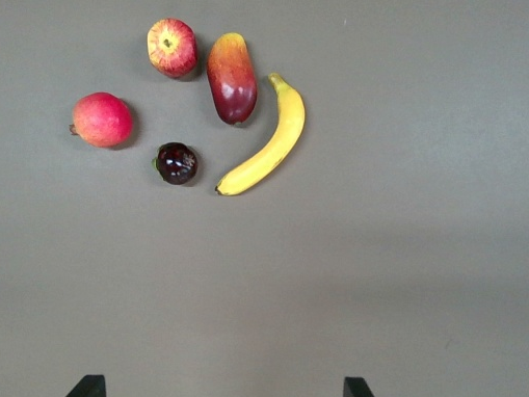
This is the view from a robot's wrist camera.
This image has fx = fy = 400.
the apple near column 170, row 37 width, estimated (centimeters) = 6.5
